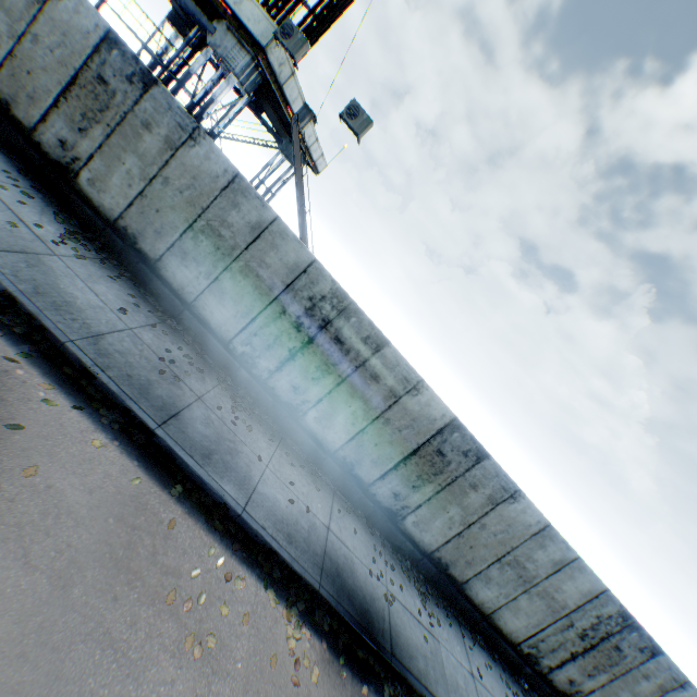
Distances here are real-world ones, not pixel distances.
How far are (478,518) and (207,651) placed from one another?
22.4 ft

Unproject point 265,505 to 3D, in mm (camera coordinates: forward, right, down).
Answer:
(6230, -1489, 2813)

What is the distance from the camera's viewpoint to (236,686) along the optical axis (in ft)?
13.2

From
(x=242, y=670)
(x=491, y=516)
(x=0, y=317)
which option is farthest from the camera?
(x=491, y=516)

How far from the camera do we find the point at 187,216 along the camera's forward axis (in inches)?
303

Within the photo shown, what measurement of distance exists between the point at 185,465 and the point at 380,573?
4.95 meters

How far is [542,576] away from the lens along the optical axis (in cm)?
895

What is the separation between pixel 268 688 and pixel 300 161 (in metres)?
18.8

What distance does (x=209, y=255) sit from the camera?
7832mm

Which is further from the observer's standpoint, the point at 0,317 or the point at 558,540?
the point at 558,540

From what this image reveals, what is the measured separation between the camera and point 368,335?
7.99 metres

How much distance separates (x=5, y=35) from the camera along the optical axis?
283 inches

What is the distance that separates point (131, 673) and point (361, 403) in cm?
579

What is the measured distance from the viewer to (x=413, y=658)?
6.56 metres

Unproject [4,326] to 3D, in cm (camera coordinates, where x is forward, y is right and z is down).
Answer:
(486, -479, -31)

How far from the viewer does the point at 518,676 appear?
9422 millimetres

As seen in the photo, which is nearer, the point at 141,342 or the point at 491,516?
the point at 141,342

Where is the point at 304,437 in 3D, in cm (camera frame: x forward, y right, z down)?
(852, -108, 217)

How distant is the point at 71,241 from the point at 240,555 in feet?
22.7

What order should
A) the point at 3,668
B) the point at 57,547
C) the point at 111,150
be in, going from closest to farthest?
the point at 3,668, the point at 57,547, the point at 111,150

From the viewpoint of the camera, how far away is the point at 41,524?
11.9 feet

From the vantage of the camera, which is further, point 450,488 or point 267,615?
point 450,488

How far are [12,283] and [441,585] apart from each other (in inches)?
435
